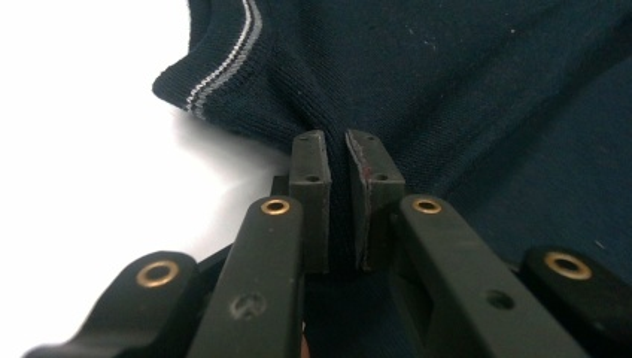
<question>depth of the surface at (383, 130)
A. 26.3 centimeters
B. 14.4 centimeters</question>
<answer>B.</answer>
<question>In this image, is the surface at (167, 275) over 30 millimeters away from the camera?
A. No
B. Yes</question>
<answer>B.</answer>
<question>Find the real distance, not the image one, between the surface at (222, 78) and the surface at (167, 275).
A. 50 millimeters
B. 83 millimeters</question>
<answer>B.</answer>
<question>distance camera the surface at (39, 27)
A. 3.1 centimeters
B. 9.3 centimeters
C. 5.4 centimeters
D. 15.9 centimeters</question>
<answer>D.</answer>
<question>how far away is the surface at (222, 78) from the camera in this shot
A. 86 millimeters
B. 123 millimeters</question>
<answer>B.</answer>
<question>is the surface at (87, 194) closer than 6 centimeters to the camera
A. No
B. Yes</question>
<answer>A.</answer>
